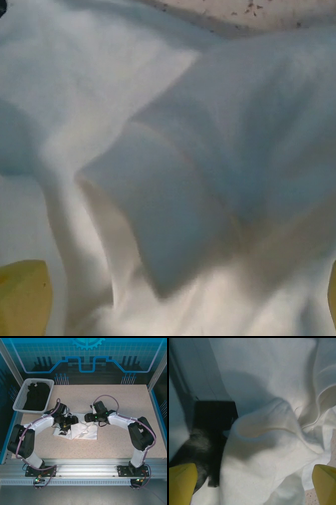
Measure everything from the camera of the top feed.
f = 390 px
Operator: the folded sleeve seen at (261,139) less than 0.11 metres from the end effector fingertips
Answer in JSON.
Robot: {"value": true}
